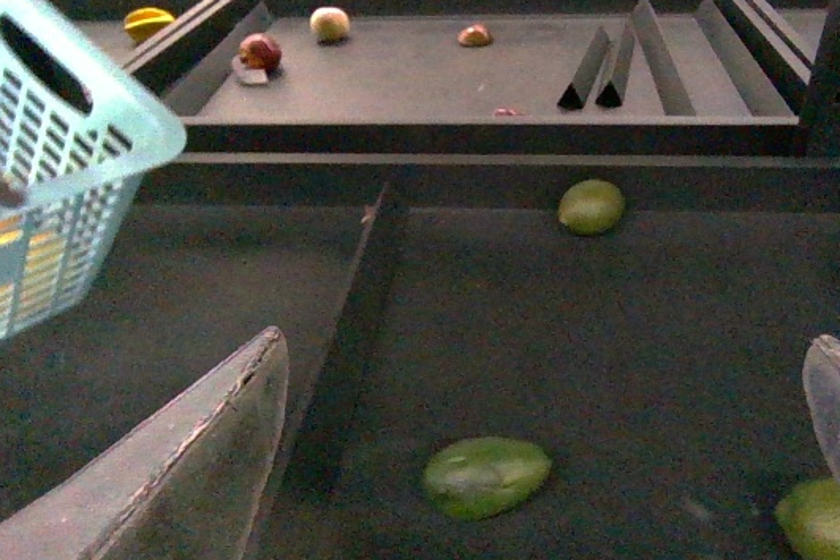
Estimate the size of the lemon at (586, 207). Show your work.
True span: about 8.0 cm
Endpoints: (559, 207), (624, 207)
Apparent span = 624 - 559 = 65 px
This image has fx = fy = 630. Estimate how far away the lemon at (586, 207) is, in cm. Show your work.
Distance from the camera = focal length * true span / apparent span = 630 * 8.0 / 65 = 77.5 cm
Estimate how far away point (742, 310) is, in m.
0.69
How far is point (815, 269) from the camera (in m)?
0.74
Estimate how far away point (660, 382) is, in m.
0.60
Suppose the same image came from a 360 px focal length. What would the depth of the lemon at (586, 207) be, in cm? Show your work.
Distance from the camera = focal length * true span / apparent span = 360 * 8.0 / 65 = 44.3 cm
